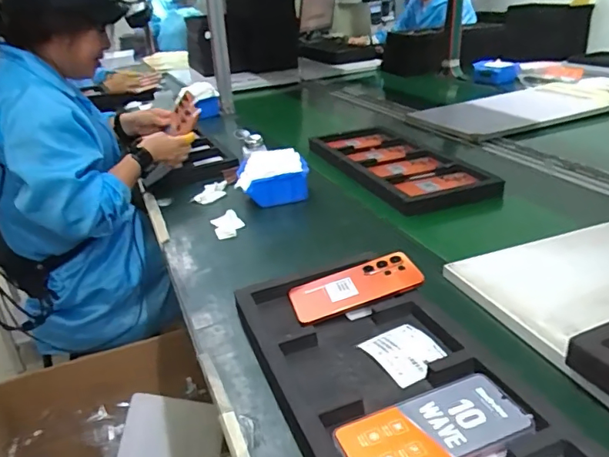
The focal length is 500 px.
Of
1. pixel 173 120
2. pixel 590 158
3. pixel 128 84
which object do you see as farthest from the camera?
pixel 128 84

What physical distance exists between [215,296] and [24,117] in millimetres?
495

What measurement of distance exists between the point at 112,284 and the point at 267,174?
1.538 ft

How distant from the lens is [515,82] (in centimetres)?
184.7

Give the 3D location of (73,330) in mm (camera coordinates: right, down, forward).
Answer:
(-532, 234, 1126)

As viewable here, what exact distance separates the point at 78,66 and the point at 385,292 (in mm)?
801

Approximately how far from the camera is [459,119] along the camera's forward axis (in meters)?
1.533

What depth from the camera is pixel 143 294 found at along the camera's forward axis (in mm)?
1181

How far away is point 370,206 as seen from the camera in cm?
95.0

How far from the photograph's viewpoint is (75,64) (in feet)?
3.296

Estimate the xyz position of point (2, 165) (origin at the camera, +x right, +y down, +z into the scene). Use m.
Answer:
(-0.563, -0.118, 0.905)

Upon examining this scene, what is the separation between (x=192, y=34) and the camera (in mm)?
2126

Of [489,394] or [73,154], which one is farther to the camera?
[73,154]

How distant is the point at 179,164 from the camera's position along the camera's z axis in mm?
1127

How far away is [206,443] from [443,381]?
2.182 ft

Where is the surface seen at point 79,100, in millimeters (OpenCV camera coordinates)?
(-443, -252, 962)

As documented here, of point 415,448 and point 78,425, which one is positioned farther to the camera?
point 78,425

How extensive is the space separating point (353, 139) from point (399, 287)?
0.746 metres

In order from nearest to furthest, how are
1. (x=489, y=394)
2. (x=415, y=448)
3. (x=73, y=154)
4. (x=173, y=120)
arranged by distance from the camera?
(x=415, y=448), (x=489, y=394), (x=73, y=154), (x=173, y=120)

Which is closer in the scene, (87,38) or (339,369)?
(339,369)

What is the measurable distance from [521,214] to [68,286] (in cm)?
96.7

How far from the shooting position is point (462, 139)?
1.314 metres

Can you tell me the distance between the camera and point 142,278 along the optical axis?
1167 mm
